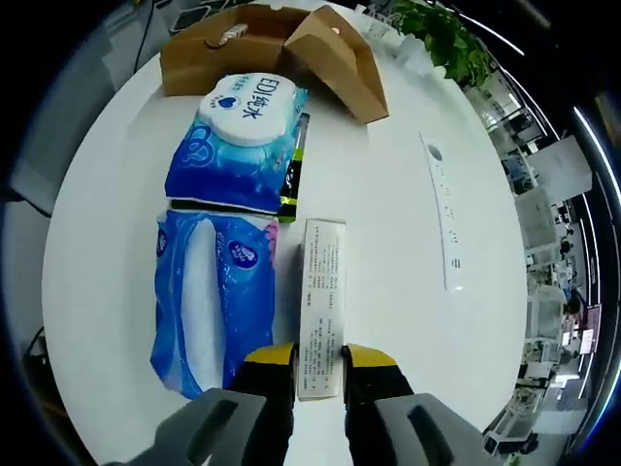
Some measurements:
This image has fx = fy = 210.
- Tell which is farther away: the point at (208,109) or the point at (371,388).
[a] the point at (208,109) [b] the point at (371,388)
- [a] the point at (208,109)
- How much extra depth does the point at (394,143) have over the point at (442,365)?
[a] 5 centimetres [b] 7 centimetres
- [a] 5 centimetres
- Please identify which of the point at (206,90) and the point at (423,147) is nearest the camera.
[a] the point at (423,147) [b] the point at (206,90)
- [b] the point at (206,90)
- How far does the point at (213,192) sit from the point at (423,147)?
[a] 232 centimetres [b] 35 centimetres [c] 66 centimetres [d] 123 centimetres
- [b] 35 centimetres
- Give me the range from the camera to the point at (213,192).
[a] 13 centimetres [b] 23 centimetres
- [a] 13 centimetres
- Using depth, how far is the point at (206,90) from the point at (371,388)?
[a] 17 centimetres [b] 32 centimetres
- [b] 32 centimetres
